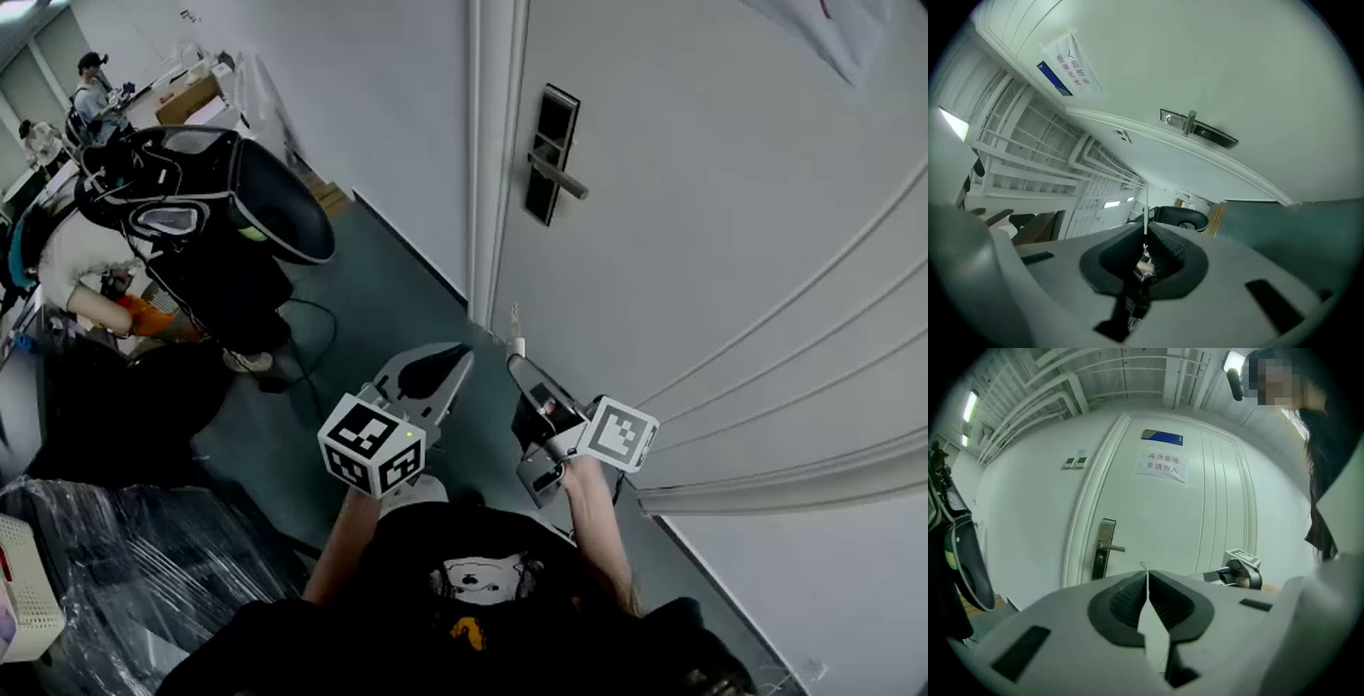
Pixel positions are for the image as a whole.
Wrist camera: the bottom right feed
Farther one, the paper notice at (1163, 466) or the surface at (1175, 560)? paper notice at (1163, 466)
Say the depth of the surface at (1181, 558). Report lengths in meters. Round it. 0.47
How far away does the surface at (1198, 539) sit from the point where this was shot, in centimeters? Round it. 48
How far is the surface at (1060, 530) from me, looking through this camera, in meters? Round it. 0.49
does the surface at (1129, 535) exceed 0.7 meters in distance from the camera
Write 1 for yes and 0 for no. 0
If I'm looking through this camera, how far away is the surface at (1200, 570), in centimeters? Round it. 46
